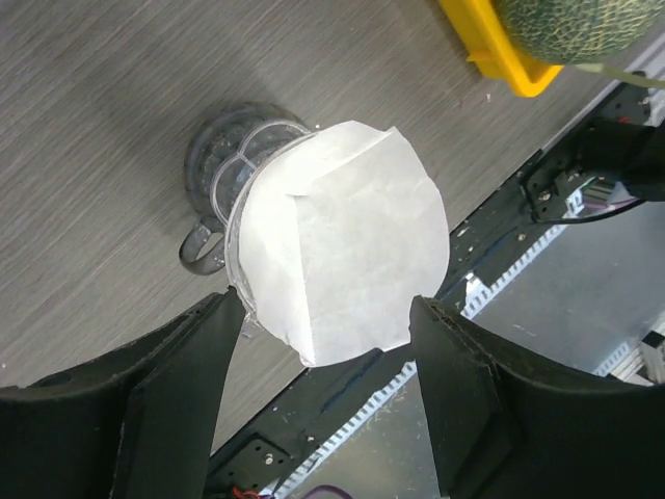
If something is placed just left of the white coffee filter in the picture, is it on the side of the white coffee filter that faces the melon?
(1) no
(2) yes
(1) no
In the horizontal range covered by the melon and the white coffee filter, is the melon at the right or left end?
(1) right
(2) left
(1) right
